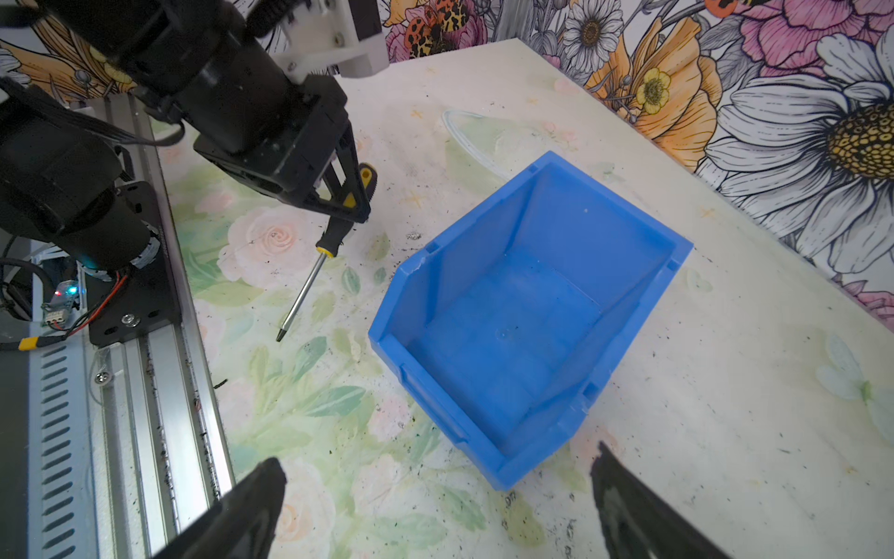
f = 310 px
Still short of the screwdriver after the jaws advance 300 millimeters straight ahead?

No.

Side offset from my fingertips to the screwdriver in millimeters? Leave out the unit. Use signs: + is left.

80

How big a vertical shift, in the gripper's frame, aims the gripper at the screwdriver in millimeters? Leave out the unit. Count up as positive.

18

